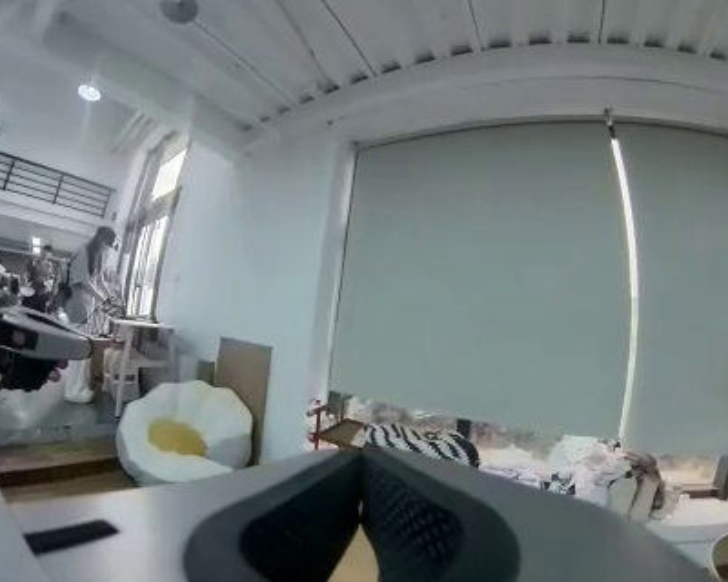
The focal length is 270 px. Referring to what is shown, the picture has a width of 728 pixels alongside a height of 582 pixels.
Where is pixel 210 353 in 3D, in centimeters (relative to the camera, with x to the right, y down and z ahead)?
(-134.3, 52.9, 218.4)

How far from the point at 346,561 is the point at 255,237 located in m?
2.11

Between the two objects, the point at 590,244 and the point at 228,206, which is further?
the point at 228,206

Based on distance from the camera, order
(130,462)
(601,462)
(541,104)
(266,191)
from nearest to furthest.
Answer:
(601,462), (130,462), (541,104), (266,191)

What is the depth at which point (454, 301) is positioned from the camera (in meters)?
1.51

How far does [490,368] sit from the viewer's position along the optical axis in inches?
53.08

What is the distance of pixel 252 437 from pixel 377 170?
7.018ft

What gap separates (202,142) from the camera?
210.0 centimetres

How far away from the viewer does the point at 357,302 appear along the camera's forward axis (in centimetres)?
180.7

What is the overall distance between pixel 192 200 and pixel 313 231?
78.72 inches

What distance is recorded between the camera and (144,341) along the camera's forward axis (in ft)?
6.36

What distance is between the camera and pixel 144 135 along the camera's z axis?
467.1 cm

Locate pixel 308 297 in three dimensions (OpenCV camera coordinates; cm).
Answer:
(-35.6, 3.9, 174.9)

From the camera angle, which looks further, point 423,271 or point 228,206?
point 228,206

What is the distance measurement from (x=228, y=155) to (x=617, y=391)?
3327mm

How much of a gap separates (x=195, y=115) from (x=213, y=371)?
7.019ft

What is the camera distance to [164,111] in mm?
1666

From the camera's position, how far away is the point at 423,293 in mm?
1603

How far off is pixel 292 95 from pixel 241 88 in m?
0.41

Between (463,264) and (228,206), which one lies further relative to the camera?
(228,206)

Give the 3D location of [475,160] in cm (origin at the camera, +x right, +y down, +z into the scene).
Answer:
(68.3, -81.1, 157.1)

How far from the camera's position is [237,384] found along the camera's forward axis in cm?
192.6

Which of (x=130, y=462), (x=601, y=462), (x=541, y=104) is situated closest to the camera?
(x=601, y=462)
